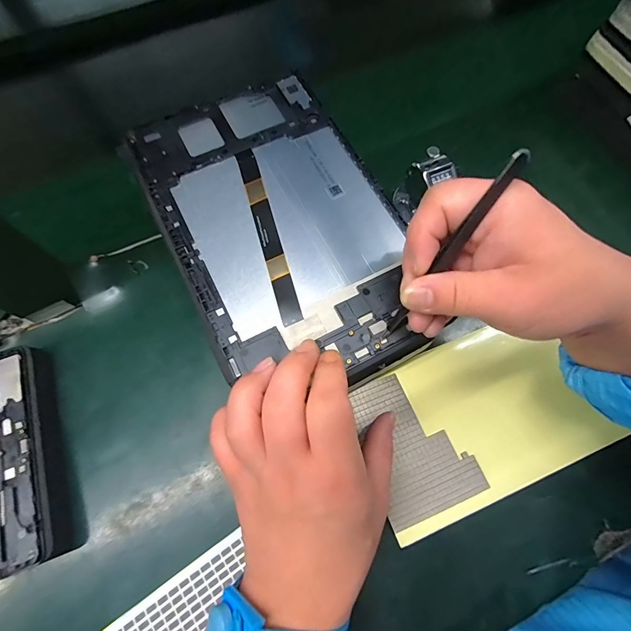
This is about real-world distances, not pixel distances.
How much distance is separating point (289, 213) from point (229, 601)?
231 mm

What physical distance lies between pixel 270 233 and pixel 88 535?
24.9 cm

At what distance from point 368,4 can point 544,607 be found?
100.7 centimetres

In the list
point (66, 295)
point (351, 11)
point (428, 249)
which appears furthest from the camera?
point (351, 11)

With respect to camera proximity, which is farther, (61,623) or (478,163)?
(478,163)

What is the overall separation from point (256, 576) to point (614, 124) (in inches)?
19.63

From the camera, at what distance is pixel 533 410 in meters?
0.283

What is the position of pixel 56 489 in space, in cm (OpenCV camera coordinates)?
(-18.1, 12.2, 25.2)

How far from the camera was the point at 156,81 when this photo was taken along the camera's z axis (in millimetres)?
850

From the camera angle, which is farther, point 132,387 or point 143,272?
point 143,272

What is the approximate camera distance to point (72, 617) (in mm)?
240

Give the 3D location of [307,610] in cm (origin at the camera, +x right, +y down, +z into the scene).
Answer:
(-0.4, 14.6, 17.8)

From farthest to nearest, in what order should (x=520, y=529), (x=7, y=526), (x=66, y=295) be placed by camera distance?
1. (x=66, y=295)
2. (x=520, y=529)
3. (x=7, y=526)

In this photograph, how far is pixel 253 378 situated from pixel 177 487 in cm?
13.1

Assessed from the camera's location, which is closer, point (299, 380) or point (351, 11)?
point (299, 380)

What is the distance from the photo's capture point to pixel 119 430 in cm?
28.0

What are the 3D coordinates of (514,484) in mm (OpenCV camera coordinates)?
(148, 126, 268)

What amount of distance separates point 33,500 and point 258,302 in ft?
0.665

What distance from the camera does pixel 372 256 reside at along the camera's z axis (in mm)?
243

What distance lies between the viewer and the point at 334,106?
3.011 ft

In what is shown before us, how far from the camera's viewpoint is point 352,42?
32.59 inches

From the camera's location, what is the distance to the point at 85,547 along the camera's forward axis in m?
0.251

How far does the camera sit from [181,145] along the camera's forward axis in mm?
276
